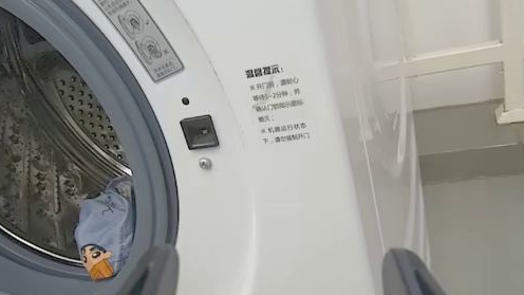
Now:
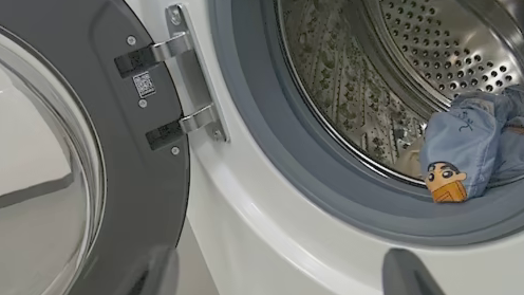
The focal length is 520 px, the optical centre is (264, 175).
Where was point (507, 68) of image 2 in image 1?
hidden
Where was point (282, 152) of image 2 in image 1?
out of view
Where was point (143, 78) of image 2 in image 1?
out of view
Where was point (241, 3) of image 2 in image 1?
out of view
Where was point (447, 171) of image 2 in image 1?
[95, 252]
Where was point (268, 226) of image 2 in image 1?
out of view
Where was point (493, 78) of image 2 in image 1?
hidden
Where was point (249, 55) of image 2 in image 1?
out of view
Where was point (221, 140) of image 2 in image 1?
out of view
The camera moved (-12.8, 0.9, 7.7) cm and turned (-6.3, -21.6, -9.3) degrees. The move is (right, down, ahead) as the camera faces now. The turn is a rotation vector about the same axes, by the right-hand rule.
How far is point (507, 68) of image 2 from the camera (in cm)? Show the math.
In image 1: hidden, so can't triangulate
Estimated depth ≈ 62.5 cm
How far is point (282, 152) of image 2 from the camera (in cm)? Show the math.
In image 1: out of view, so can't triangulate
Estimated depth ≈ 48.4 cm
